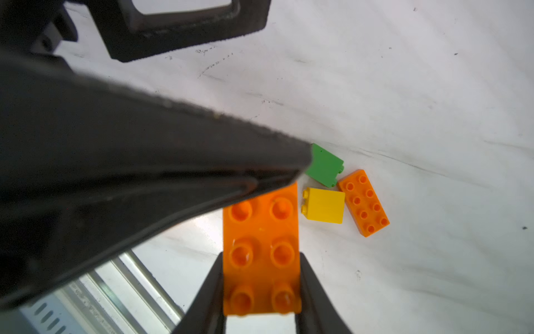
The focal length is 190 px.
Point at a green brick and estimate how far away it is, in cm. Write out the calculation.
Pixel: (325, 168)
Edges: (315, 179), (330, 152)
Apparent size = √((330 - 315)² + (179 - 152)²) = 31 px
Actual size ≈ 3.1 cm
Distance from the camera = focal length · actual size / apparent size = 190 · 3.1 / 31 = 19.0 cm
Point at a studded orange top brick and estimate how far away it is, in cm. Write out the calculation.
Pixel: (260, 221)
Edges: (223, 250), (298, 248)
Apparent size = √((298 - 223)² + (250 - 248)²) = 75 px
Actual size ≈ 3.1 cm
Distance from the camera = focal length · actual size / apparent size = 190 · 3.1 / 75 = 7.9 cm
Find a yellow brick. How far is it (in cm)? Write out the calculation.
Pixel: (323, 206)
Edges: (304, 203), (343, 208)
Apparent size = √((343 - 304)² + (208 - 203)²) = 39 px
Actual size ≈ 4.2 cm
Distance from the camera = focal length · actual size / apparent size = 190 · 4.2 / 39 = 20.5 cm
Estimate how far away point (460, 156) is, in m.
0.22
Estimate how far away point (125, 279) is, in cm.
21.2
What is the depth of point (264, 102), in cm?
21.6
